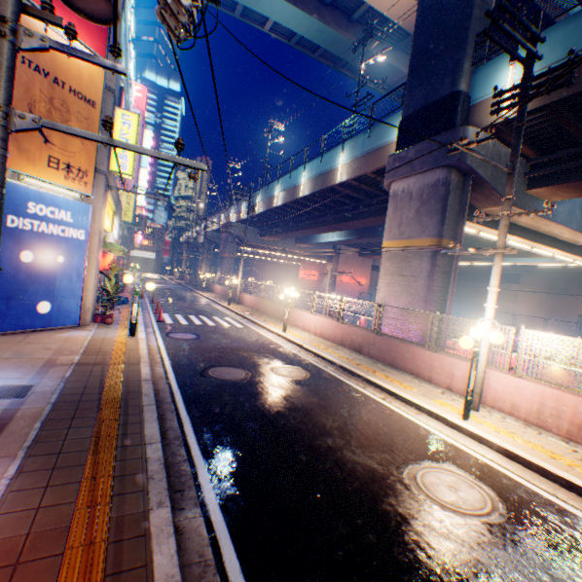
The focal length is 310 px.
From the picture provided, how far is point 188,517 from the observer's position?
360cm

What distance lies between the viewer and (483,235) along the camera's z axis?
625 inches

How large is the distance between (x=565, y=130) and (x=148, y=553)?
16495 mm

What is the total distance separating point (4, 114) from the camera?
3.50m

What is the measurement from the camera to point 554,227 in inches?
610

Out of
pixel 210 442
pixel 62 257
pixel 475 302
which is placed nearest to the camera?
pixel 210 442

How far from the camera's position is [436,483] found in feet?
16.4

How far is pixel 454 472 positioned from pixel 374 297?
5133cm

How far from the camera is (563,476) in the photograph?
5.35m

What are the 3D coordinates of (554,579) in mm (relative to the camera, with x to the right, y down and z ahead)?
(2922, 3208, 3480)

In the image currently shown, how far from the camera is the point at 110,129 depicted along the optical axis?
4.03 meters

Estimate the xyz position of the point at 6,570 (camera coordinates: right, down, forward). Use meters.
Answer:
(-2.37, 2.32, 2.54)

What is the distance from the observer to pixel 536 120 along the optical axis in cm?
1142

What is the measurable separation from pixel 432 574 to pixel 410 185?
13.5 metres

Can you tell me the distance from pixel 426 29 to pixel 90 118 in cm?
1441

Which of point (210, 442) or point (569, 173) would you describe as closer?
point (210, 442)

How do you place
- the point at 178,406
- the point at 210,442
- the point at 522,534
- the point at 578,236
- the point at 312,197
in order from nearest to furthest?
1. the point at 522,534
2. the point at 210,442
3. the point at 178,406
4. the point at 578,236
5. the point at 312,197

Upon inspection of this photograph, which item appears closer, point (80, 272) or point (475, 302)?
point (80, 272)

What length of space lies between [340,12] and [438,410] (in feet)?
101

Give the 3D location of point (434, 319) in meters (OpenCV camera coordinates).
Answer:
(4.62, 0.93, 10.10)

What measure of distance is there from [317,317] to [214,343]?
5.88m

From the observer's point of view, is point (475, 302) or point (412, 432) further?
point (475, 302)

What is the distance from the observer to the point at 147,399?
6.10 metres
